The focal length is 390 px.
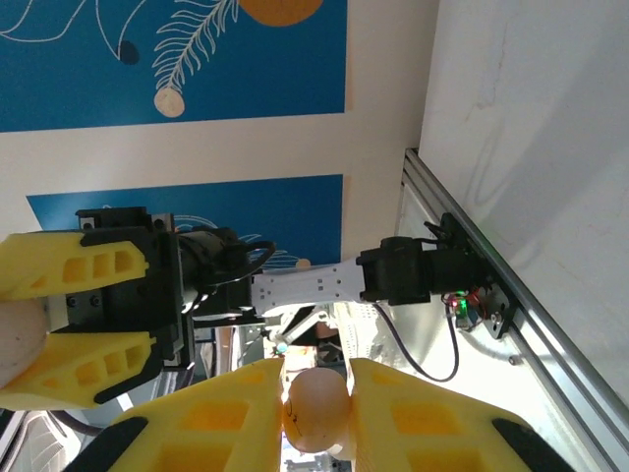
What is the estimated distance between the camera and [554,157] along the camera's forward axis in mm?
355

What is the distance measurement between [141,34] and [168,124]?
0.474ft

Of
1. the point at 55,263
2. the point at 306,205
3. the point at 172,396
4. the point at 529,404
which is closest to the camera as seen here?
the point at 172,396

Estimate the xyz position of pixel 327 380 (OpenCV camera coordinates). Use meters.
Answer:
(0.004, 0.032, 0.085)

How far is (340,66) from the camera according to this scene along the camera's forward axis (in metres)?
0.653

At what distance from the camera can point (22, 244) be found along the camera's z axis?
16.0cm

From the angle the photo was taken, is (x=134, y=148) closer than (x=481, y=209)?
No

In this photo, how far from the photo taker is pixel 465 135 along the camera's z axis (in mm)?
518

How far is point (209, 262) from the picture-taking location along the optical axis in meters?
0.307

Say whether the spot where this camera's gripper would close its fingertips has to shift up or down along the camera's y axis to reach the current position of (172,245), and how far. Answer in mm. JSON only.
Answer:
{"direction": "up", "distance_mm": 28}

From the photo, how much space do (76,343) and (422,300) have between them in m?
0.399

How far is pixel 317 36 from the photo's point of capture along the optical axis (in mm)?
624

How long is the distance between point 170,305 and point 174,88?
54.0 cm

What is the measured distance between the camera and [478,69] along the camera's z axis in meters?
0.474

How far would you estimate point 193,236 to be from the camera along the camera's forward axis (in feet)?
1.002

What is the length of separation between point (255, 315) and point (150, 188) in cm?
38.1

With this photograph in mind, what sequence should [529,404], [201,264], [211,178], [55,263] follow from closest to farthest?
[55,263], [201,264], [529,404], [211,178]

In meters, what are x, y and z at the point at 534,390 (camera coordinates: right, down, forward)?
(0.241, 0.169, 0.413)

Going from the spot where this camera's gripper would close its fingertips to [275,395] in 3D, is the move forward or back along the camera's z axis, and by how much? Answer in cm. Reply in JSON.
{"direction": "back", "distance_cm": 2.2}

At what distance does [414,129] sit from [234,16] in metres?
0.371

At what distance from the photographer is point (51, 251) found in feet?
0.522

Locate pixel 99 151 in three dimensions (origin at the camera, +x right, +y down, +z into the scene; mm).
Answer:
(-386, -151, 698)

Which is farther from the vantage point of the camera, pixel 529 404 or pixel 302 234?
pixel 302 234

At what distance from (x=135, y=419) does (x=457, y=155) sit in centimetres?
55.6

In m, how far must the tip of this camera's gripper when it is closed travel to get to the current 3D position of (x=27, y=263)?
0.134

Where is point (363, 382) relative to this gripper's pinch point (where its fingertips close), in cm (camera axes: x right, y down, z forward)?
(0.9, -0.5, -1.8)

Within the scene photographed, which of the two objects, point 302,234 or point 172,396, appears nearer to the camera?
point 172,396
